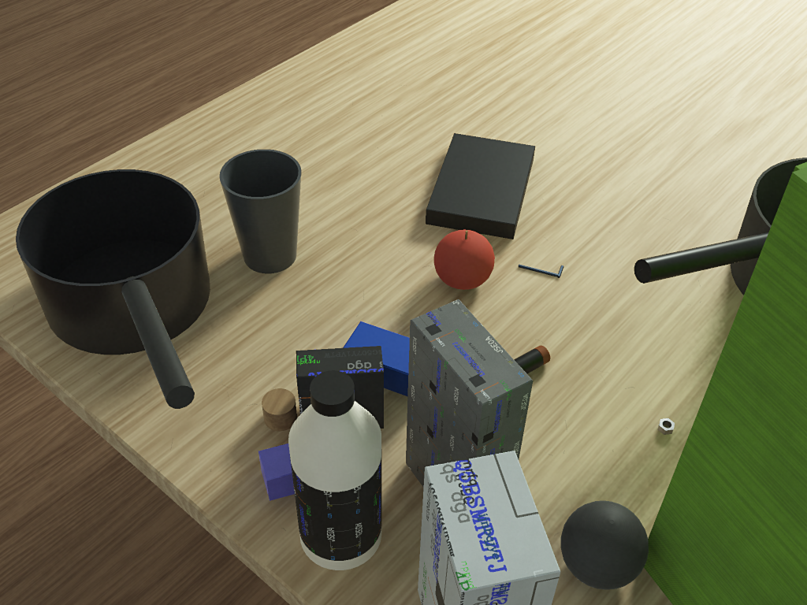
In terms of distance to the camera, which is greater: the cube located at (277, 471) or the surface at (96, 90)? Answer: surface at (96, 90)
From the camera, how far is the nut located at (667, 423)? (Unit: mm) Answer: 835
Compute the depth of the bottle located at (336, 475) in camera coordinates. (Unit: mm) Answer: 638
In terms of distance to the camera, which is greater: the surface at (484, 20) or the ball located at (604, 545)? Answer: surface at (484, 20)
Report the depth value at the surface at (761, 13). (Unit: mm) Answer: 1382
